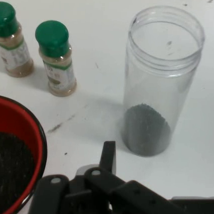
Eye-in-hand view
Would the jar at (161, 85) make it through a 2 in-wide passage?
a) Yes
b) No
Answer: b) No
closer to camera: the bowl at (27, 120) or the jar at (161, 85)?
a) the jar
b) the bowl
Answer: a) the jar
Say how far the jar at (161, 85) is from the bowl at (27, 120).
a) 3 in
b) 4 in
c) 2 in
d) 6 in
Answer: d) 6 in
